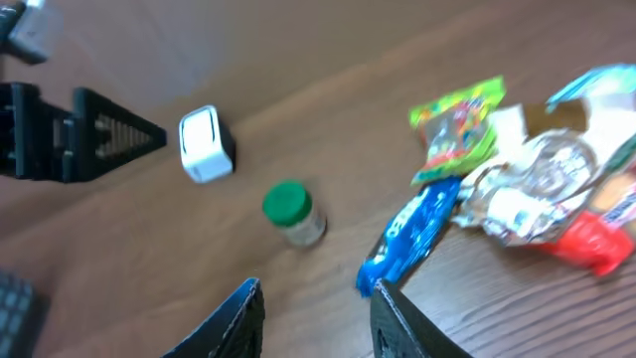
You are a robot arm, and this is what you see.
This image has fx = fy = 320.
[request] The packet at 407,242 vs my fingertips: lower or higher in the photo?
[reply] Higher.
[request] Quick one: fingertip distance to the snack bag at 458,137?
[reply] 385 millimetres.
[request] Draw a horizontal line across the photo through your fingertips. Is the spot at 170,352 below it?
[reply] Yes.
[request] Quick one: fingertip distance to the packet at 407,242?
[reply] 324 millimetres.
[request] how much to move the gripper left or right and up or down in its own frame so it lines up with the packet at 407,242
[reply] Right 112 millimetres, down 165 millimetres.
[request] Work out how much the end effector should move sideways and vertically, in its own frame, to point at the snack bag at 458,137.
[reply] Right 185 millimetres, down 56 millimetres.
